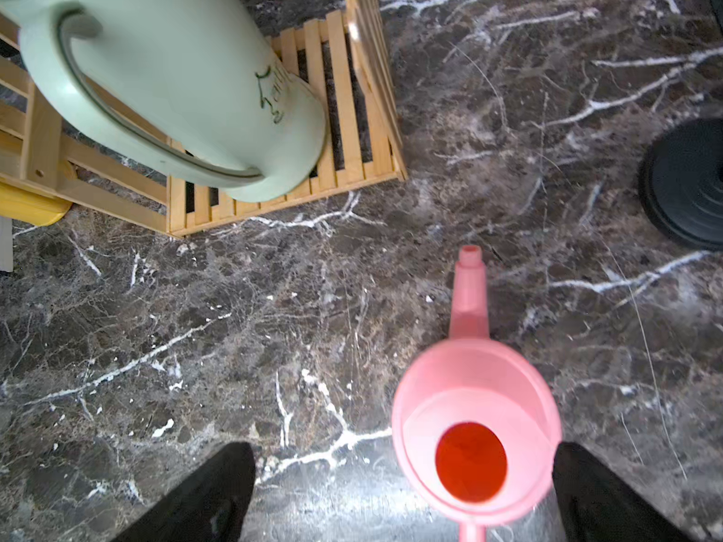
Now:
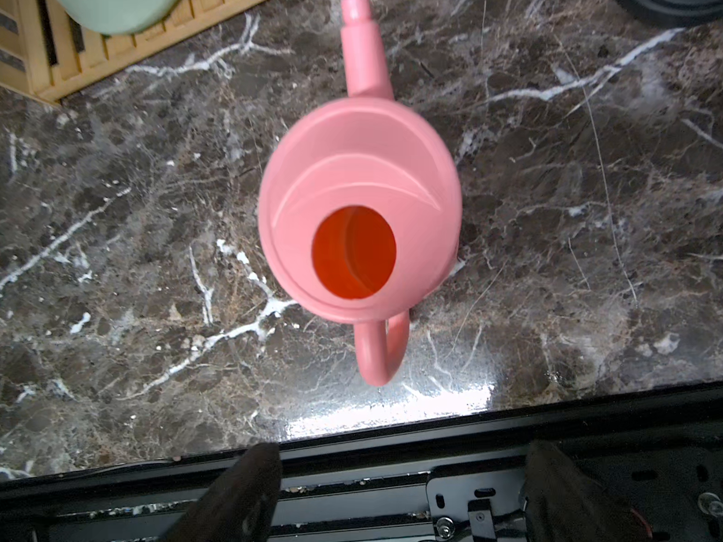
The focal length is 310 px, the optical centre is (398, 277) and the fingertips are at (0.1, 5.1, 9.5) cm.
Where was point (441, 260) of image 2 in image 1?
[544, 482]
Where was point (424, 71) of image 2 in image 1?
[494, 254]
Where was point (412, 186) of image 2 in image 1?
[523, 418]
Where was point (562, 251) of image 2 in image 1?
[616, 425]
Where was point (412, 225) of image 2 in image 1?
[522, 451]
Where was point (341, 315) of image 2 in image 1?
[454, 513]
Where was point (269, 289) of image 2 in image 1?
[345, 421]
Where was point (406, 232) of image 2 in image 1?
[517, 455]
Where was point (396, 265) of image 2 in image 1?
[506, 482]
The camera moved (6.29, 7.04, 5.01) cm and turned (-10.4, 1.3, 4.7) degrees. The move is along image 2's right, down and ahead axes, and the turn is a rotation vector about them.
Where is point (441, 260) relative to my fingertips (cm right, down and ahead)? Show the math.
Same point in image 1: (544, 482)
Lens distortion: small, but non-square pixels can throw off triangulation
Depth by eye ≈ 13.0 cm
Right of the camera = (x - centre x) * depth / focal length = (441 - 398) * 13.0 / 310 = 1.8 cm
Down from the camera = (y - centre y) * depth / focal length = (260 - 277) * 13.0 / 310 = -0.7 cm
From the fingertips = (right, down, depth) - fingertips = (1.8, -0.7, 13.0) - (0.1, 5.1, 9.5) = (1.7, -5.8, 3.5) cm
Between the fingers? no
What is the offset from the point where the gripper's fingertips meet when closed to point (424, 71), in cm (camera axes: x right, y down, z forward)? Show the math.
Same point in image 1: (494, 254)
Lens distortion: small, but non-square pixels can throw off triangulation
Depth by eye ≈ 24.8 cm
Right of the camera ≈ 2.0 cm
Down from the camera ≈ -15.4 cm
From the fingertips = (right, down, depth) - fingertips = (2.0, -15.4, 24.8) - (0.1, 5.1, 9.5) = (1.9, -20.5, 15.3) cm
Between the fingers? no
